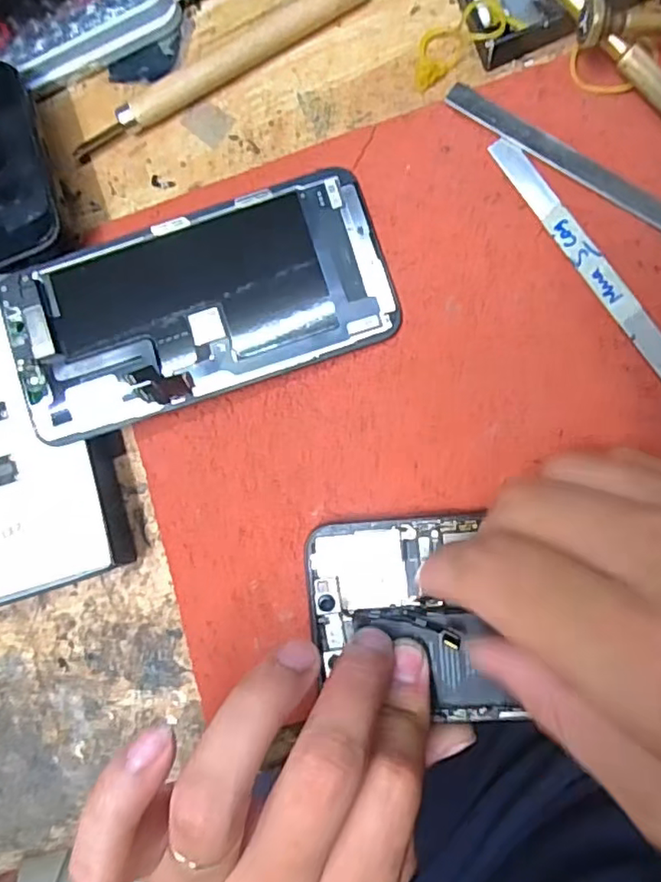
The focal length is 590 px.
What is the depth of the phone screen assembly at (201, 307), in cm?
21.9
